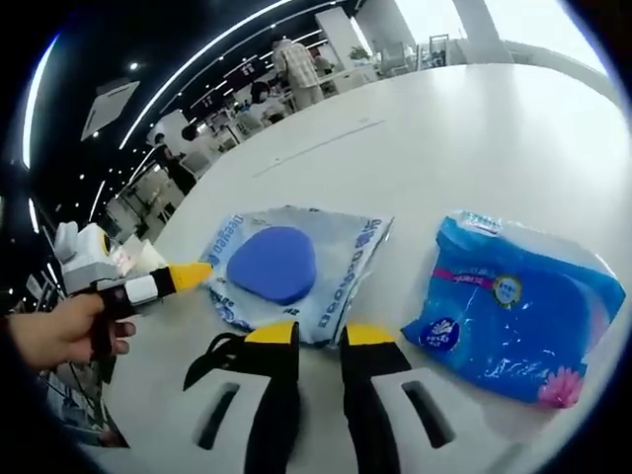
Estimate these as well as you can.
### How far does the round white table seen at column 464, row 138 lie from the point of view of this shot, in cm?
19.6 centimetres

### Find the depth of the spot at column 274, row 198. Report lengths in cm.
29.7 centimetres

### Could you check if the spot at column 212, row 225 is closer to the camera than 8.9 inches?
No

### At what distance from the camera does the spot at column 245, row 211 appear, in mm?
317 millimetres

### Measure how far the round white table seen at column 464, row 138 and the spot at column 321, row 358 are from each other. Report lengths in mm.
280 millimetres

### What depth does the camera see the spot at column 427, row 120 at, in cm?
26.7 centimetres

